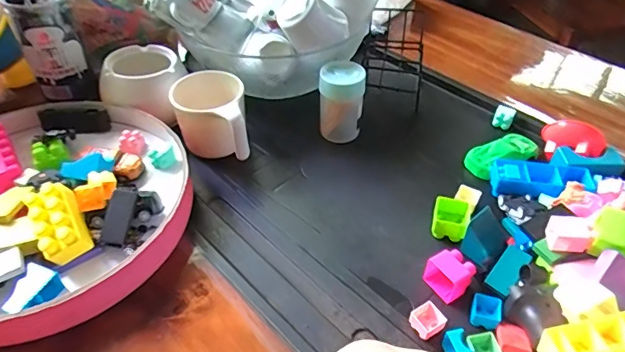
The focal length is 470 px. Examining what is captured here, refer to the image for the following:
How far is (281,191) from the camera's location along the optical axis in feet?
1.588

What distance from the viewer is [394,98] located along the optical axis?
61.1 centimetres

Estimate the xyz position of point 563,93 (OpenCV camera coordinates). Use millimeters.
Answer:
(327, -107, 607)

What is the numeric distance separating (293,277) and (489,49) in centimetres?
46.8

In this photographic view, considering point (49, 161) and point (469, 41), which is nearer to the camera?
point (49, 161)

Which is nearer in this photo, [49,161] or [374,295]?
[374,295]

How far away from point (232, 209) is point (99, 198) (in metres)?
0.125

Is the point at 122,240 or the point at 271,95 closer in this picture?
the point at 122,240

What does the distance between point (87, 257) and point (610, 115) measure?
0.604 metres

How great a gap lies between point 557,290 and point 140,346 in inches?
11.99

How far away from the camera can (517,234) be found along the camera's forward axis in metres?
0.438

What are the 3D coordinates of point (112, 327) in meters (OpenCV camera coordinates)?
(-0.152, 0.115, 0.355)

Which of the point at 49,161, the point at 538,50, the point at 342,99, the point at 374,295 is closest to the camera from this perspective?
the point at 374,295

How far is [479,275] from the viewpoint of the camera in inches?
15.43

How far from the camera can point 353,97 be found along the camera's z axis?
50.6cm

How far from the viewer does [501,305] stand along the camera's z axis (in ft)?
1.212

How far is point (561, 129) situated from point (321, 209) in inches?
10.72

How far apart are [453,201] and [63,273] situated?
342 mm

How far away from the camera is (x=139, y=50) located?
21.57 inches

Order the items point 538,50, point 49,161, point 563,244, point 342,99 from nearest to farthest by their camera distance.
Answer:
point 563,244
point 49,161
point 342,99
point 538,50

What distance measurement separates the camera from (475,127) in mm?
562

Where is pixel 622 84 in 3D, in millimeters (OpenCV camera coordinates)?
(403, -118, 605)

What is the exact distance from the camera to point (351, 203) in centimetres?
48.1
